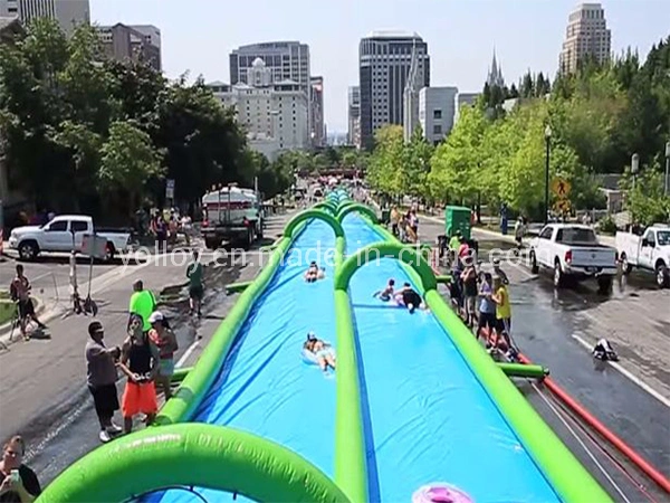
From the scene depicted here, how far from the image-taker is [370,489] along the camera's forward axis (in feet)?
26.1

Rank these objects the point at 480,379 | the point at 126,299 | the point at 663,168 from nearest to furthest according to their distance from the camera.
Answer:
the point at 480,379 → the point at 126,299 → the point at 663,168

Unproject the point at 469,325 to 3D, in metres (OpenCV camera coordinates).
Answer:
(3.02, 1.67, 18.70)

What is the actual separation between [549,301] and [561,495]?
1625 cm

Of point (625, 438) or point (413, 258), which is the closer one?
point (625, 438)

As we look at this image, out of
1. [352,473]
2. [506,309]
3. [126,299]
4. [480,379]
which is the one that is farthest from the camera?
[126,299]

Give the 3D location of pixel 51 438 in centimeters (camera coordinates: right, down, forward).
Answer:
(-390, 258, 1148)

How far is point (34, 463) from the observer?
34.6 feet

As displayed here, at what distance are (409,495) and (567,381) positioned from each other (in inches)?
287

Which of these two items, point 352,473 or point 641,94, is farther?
point 641,94

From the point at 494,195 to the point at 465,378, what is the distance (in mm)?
36901

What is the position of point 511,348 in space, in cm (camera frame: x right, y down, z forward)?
(337, 184, 1584)

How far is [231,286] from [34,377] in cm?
837

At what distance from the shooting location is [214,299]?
23.6m

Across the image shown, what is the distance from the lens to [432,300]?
1619 centimetres

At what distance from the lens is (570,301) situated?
2338 centimetres

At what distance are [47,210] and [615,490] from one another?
39.4 m

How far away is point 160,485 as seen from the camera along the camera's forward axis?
450 cm

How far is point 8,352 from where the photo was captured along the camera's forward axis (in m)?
16.5

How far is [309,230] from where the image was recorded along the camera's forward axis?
125 feet

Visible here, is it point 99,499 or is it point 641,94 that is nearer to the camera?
point 99,499

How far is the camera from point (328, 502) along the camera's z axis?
435cm

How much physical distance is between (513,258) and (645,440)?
2299cm
